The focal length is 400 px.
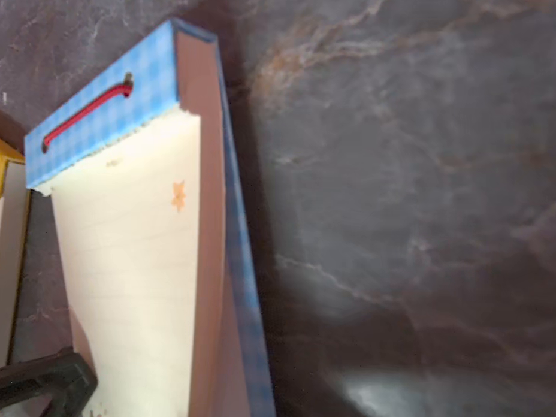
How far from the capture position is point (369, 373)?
98 millimetres

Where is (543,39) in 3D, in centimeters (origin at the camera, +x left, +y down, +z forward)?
(-4.3, -2.6, 8.3)

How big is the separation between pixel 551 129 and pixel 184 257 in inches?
2.96

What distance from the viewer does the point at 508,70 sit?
86mm

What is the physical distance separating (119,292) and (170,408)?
0.039 meters

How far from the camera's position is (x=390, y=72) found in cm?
9.5

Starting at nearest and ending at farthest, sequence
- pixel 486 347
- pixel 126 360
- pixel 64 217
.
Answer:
1. pixel 486 347
2. pixel 126 360
3. pixel 64 217

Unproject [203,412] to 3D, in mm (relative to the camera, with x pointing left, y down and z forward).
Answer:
(18, 45, 92)

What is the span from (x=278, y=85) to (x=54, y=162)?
8.1 centimetres

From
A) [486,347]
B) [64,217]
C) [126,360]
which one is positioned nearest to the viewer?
[486,347]

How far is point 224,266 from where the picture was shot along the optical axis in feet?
0.336

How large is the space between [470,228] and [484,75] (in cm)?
2.7

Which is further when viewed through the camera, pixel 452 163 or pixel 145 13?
pixel 145 13

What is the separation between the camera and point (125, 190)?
117mm

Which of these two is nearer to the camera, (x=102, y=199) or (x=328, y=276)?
(x=328, y=276)

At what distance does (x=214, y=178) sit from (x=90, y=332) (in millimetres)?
82

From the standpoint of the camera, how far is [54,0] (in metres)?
0.156

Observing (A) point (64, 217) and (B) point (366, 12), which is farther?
(A) point (64, 217)

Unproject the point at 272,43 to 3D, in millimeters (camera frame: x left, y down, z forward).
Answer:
(3, -39, 108)

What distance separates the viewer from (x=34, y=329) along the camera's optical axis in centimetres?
17.6

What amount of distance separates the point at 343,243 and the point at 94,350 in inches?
3.86

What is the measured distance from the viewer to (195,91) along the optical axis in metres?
0.095

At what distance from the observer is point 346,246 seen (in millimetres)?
100
